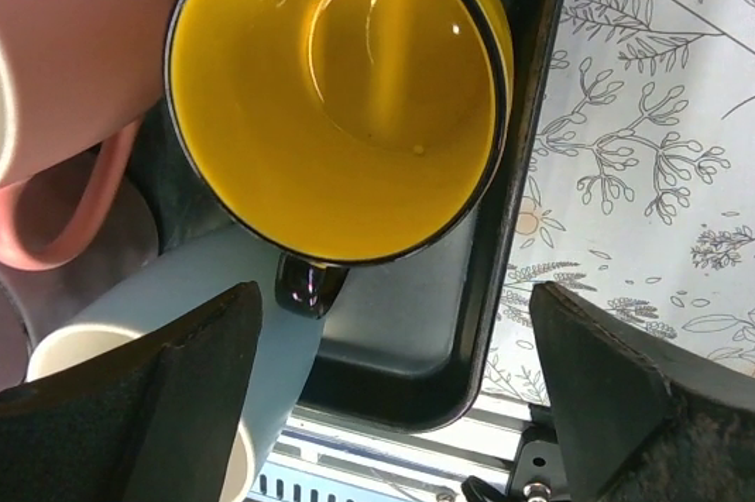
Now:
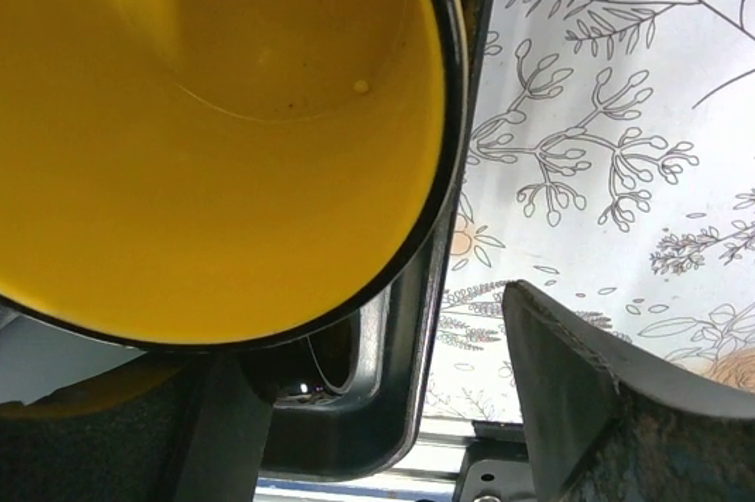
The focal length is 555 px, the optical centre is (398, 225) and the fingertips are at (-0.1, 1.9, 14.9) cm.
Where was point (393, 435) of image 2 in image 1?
[456, 406]
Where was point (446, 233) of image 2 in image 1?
[510, 218]
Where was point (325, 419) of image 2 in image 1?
[401, 382]
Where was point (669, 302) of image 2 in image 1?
[710, 297]
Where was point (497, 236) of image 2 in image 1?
[559, 219]
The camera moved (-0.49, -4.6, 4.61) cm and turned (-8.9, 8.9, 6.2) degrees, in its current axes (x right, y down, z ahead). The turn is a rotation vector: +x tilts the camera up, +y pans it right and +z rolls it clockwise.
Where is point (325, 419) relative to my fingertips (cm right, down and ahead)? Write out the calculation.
Same point in image 1: (401, 382)
Lens distortion: small
Corrected for the turn = (401, 382) rotated by (8.9, -8.9, -6.2) degrees = (327, 297)
Disparity in y = 297 - 419 = -122 px
Pixels from centre = 297 - 225 = 72 px
Depth = (focal length · move down - pixels from centre · move ahead) / disparity = (555 · (-4.6) - 72 · 4.61) / (-122) = (-2553 - 331.92) / (-122) = -2884.92 / (-122) = 23.6 cm
Right of the camera = (x - centre x) · depth / focal length = (325 - 398) · 23.6 / 555 = -3.1 cm
Down from the camera = (y - centre y) · depth / focal length = (419 - 225) · 23.6 / 555 = 8.2 cm
Offset = (right, down, depth) - fingertips = (-3.1, 8.2, 23.6) - (-0.1, 1.9, 14.9) = (-3.0, 6.3, 8.7) cm
Between the fingers? no
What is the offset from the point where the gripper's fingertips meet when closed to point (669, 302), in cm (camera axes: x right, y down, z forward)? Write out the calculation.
Same point in image 1: (710, 297)
Lens distortion: small
Corrected for the turn = (710, 297) rotated by (8.9, -8.9, -6.2) degrees = (605, 181)
Disparity in y = 181 - 302 = -121 px
Pixels from centre = 181 - 225 = -44 px
Depth = (focal length · move down - pixels from centre · move ahead) / disparity = (555 · (-4.6) - (-44) · 4.61) / (-121) = (-2553 - (-202.84)) / (-121) = -2350.16 / (-121) = 19.4 cm
Right of the camera = (x - centre x) · depth / focal length = (669 - 398) · 19.4 / 555 = 9.5 cm
Down from the camera = (y - centre y) · depth / focal length = (302 - 225) · 19.4 / 555 = 2.7 cm
Offset = (right, down, depth) - fingertips = (9.5, 2.7, 19.4) - (-0.1, 1.9, 14.9) = (9.6, 0.8, 4.5) cm
Between the fingers? no
